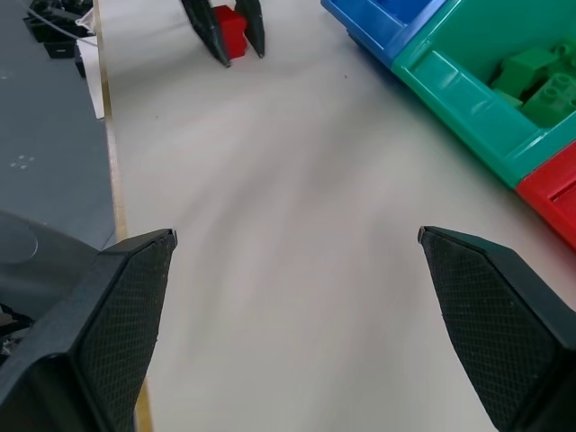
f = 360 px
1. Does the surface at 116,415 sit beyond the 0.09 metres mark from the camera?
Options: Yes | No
No
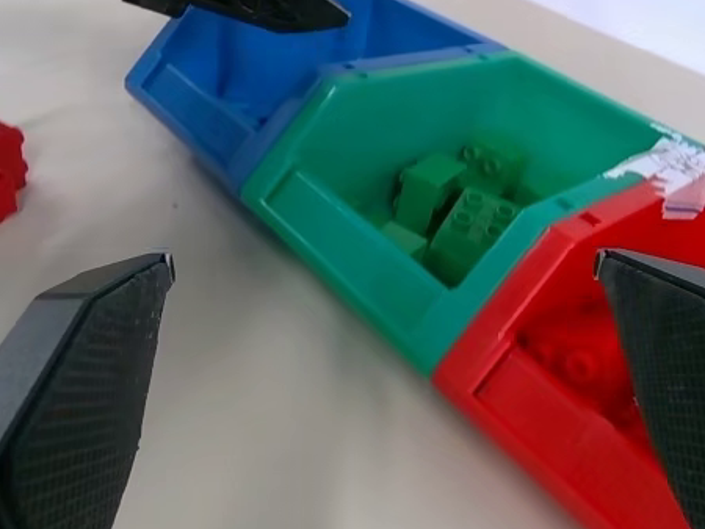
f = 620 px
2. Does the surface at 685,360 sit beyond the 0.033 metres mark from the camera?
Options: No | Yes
Yes
